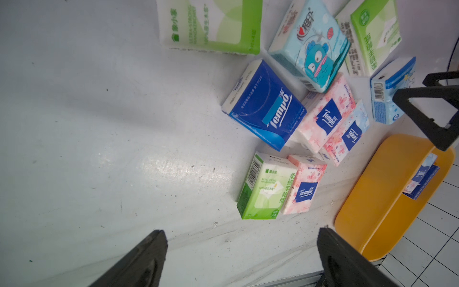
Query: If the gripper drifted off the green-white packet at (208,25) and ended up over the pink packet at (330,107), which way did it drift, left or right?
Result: right
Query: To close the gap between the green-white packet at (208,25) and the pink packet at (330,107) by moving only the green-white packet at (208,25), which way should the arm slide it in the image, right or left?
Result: right
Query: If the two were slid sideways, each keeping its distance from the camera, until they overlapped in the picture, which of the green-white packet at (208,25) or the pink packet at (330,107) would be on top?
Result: the green-white packet
